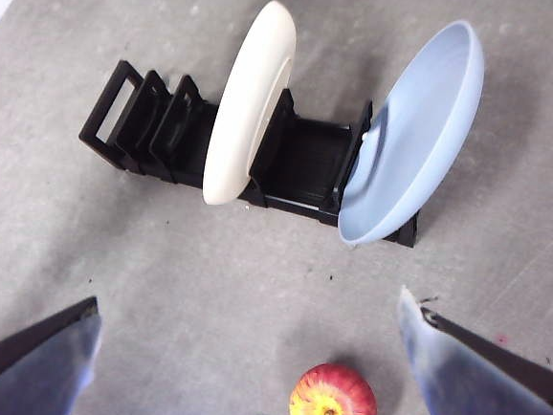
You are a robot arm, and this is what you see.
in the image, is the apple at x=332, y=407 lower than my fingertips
Yes.
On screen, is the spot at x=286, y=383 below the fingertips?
Yes.
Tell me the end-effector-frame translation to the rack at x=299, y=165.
Move the gripper 2.1 inches to the right, 1.7 inches down and 14.6 inches forward.
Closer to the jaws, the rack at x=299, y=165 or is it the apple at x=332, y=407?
The apple is nearest.
